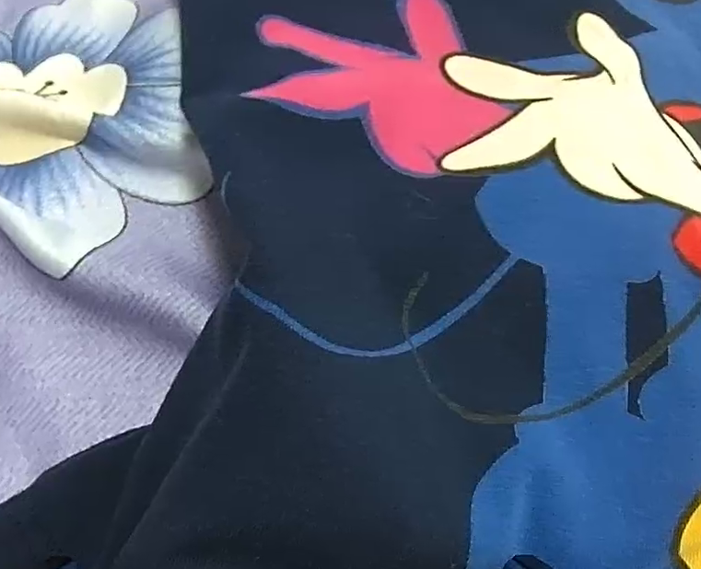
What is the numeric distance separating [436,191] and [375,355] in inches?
1.89

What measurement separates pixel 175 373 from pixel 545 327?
0.09m

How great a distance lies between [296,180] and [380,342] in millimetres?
48

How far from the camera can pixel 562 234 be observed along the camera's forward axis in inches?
6.74

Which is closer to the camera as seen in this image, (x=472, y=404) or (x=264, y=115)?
(x=472, y=404)

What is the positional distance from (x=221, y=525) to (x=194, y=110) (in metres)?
0.11

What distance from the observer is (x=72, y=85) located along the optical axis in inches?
7.65

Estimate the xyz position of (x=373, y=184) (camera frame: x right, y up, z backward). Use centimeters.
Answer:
(0.6, 2.6, -17.5)

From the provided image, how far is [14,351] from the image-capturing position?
0.15 meters

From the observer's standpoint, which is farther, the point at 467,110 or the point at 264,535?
the point at 467,110

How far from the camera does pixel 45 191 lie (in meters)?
0.17

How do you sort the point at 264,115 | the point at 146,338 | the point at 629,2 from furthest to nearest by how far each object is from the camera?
the point at 629,2 > the point at 264,115 > the point at 146,338

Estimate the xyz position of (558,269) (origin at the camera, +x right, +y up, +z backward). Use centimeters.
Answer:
(5.2, 0.5, -16.6)

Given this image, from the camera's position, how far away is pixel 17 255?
166 millimetres

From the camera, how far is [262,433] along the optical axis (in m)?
0.14

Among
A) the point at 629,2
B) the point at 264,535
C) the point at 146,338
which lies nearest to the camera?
the point at 264,535

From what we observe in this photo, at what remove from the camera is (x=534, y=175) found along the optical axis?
179 mm

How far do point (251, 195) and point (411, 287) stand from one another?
46 millimetres

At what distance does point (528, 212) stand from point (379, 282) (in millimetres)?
45

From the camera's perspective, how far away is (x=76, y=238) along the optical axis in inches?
6.56

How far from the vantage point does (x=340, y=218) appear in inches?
6.69

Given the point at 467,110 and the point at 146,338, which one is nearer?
the point at 146,338

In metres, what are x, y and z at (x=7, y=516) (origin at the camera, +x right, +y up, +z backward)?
(-0.078, -0.051, -0.137)
